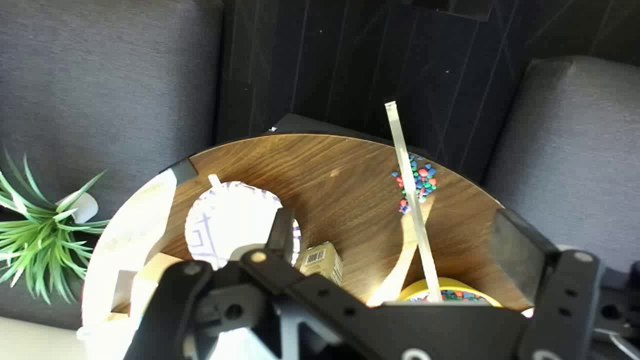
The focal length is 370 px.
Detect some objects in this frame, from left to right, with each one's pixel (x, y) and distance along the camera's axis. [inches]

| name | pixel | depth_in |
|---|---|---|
| green potted plant | [42, 247] | 42.6 |
| gray chair | [127, 89] | 43.9 |
| white paper plate | [232, 216] | 19.4 |
| yellow bowl | [419, 289] | 18.8 |
| gray chair | [566, 158] | 39.7 |

